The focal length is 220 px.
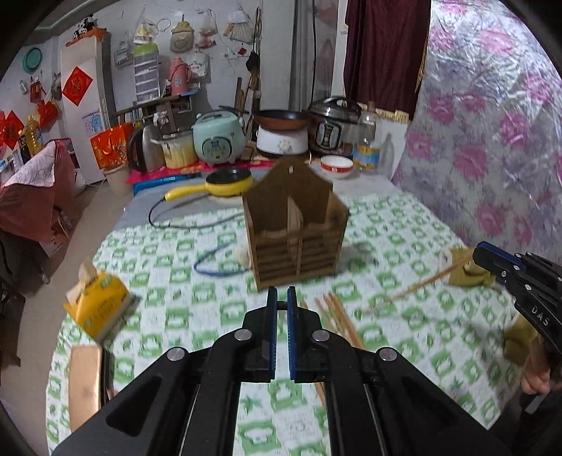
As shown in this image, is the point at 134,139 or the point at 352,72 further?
the point at 352,72

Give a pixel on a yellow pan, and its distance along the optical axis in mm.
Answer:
(228,182), 622 mm

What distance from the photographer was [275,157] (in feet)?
2.776

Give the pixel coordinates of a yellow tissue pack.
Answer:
[98, 309]

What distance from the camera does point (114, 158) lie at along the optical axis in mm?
1343

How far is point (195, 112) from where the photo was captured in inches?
69.80

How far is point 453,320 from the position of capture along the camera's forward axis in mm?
277

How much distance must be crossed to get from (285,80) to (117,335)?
2350mm

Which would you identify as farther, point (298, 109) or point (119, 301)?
point (298, 109)

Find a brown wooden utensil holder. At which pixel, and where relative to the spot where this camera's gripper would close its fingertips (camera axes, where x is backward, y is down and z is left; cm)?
(295, 235), offset (-16.9, -4.0, -1.8)

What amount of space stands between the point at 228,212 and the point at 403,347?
0.492 meters

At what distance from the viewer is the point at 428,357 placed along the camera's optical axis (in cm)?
23.5

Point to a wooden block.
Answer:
(84, 386)

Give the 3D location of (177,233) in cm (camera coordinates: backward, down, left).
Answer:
(-47.7, -1.2, 25.2)

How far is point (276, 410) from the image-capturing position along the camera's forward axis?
200 millimetres

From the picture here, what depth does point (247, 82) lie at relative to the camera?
6.021 ft

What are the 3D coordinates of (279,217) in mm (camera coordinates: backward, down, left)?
(-339, -33, 4)

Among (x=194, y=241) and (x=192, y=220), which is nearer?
(x=194, y=241)

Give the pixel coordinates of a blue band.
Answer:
(217, 273)

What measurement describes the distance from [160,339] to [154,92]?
2.083 meters

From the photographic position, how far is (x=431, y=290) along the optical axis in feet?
1.100

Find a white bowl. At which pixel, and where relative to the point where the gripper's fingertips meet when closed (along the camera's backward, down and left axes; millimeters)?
[337,165], offset (-578, -291, -192)

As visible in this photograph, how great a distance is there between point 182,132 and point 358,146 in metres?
0.720
